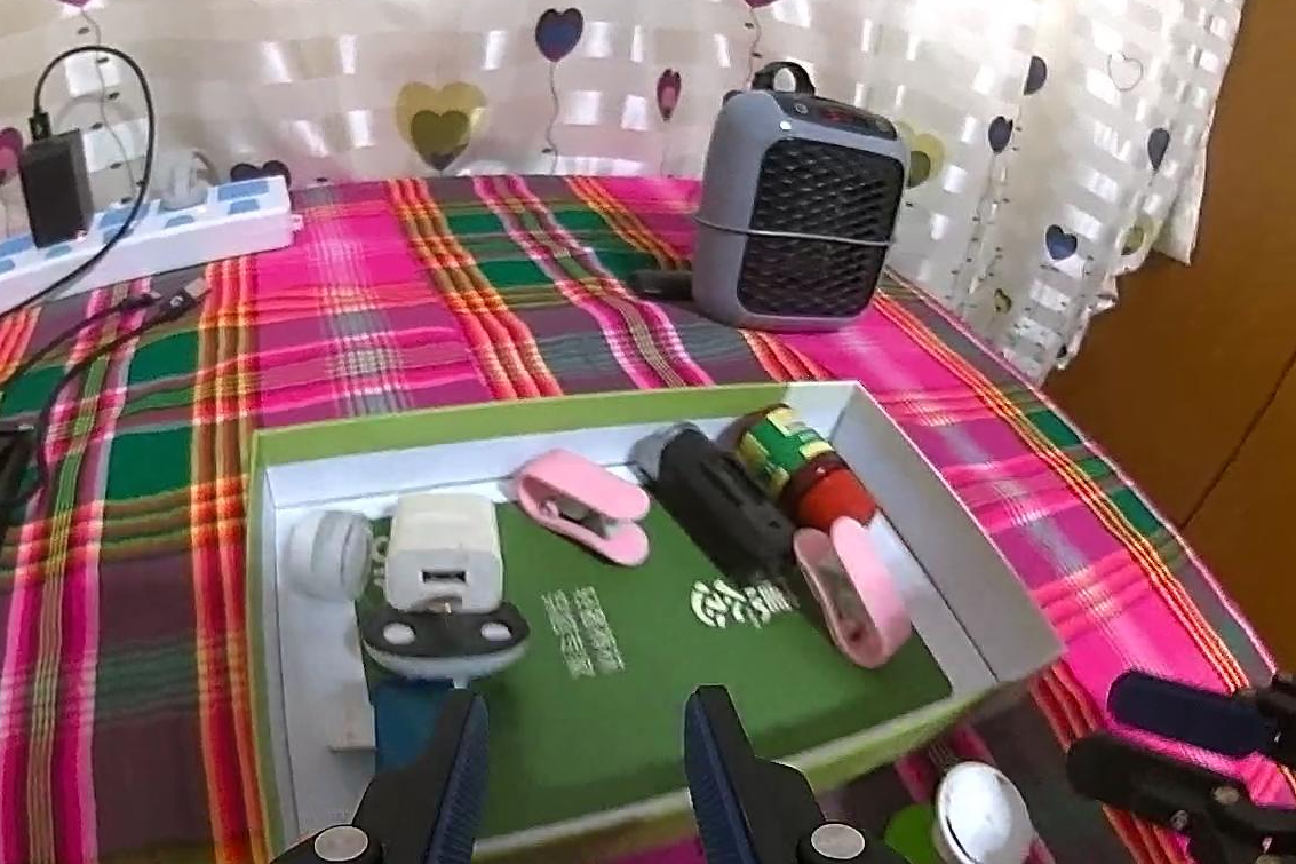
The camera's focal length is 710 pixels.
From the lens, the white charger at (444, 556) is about 0.193 m away.
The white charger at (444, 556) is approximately 0.032 m in width.
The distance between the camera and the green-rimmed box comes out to 0.181 m.
